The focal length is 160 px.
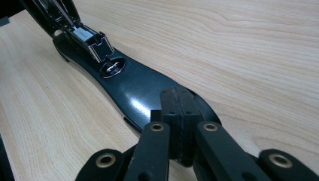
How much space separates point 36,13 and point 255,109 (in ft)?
0.770

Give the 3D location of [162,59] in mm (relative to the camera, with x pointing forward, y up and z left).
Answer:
(174, 33, -4)

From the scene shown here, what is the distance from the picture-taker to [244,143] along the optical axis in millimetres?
105

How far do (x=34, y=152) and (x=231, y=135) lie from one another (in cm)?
15.7

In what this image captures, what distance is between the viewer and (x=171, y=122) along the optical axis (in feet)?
0.250

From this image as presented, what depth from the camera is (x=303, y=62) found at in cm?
13.3

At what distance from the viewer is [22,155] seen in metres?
0.137

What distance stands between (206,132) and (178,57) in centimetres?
11.6

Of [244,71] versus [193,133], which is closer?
[193,133]

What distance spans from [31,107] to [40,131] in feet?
0.127

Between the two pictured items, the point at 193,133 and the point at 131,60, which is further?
the point at 131,60

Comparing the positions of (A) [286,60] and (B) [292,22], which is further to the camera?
(B) [292,22]

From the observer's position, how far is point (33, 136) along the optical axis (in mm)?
147

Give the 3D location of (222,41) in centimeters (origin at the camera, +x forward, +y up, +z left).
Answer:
(17.0, 5.0, -6.6)

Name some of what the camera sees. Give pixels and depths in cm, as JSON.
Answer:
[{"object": "oval metal anvil", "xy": [113, 68], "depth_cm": 15.5}, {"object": "open metal magazine", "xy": [88, 40], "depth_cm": 13.4}]

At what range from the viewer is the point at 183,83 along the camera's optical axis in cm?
14.7

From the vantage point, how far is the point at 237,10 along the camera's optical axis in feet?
0.651

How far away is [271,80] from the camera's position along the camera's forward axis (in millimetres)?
129
